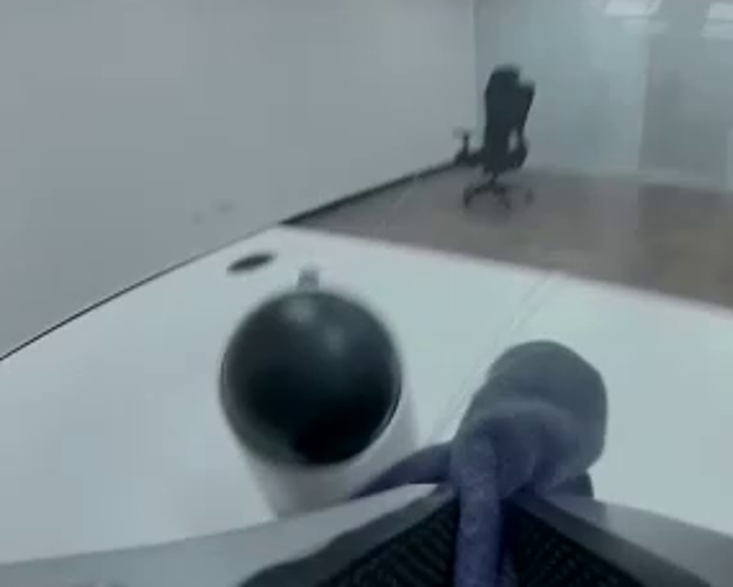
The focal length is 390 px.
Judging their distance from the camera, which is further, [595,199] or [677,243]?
[595,199]

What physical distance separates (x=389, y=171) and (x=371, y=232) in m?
1.32

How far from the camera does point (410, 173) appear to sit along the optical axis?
4057mm

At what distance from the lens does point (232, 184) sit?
9.170ft

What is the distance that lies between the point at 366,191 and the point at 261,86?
56.20 inches

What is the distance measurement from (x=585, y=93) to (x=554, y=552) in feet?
14.90

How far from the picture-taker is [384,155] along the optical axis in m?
3.74

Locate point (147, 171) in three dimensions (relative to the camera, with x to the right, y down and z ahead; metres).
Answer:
(-1.381, -0.739, 2.371)

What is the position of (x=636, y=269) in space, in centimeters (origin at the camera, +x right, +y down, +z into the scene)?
(142.5, -14.3, 173.7)

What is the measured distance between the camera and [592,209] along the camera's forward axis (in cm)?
262.9

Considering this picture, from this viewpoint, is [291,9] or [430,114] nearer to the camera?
[291,9]

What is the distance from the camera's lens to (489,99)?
8.565ft

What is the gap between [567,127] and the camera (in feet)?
12.07

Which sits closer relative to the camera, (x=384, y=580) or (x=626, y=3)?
(x=384, y=580)

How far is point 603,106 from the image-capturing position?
130.76 inches

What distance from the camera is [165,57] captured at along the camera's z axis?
2.23 metres

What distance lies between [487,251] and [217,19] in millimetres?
2354
